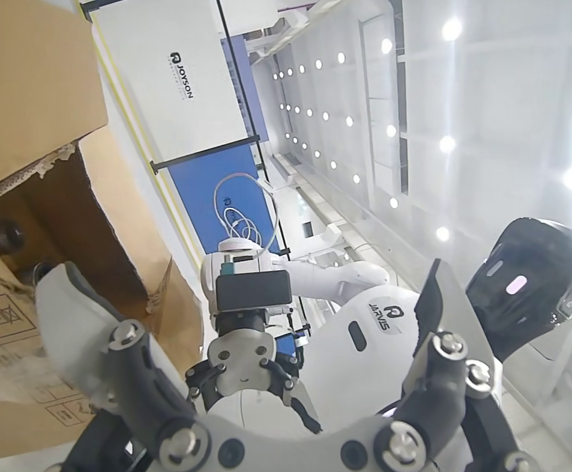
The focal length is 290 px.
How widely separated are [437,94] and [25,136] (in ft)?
18.408

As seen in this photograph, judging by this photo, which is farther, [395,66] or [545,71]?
[395,66]

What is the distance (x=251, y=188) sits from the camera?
3309 mm

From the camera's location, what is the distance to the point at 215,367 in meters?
0.279

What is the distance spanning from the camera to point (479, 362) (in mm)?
76

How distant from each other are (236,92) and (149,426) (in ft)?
10.563

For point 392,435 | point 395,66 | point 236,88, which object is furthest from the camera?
point 395,66

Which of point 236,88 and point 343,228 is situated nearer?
point 236,88

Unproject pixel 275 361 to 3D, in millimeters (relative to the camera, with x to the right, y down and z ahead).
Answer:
(-11, 136, 303)

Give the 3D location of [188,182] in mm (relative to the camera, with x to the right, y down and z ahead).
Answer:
(-1063, -579, 3193)

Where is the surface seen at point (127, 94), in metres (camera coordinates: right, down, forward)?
(-1.476, -1.317, 2.715)

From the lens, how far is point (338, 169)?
7569mm

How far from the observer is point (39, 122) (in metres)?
0.231

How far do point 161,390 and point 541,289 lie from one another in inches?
23.00

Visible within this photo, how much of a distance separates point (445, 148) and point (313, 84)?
4026 mm

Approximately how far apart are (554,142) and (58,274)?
16.068ft

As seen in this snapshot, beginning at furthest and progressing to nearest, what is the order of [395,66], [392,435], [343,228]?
[343,228]
[395,66]
[392,435]

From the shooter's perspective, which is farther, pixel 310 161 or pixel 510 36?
pixel 310 161

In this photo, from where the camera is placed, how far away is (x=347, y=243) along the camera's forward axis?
715.9 centimetres

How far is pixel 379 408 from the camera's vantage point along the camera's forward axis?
1.372ft

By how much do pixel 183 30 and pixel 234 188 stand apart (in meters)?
1.493

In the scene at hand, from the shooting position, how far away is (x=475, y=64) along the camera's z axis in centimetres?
395.1

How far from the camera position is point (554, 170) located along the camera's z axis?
346.2 cm
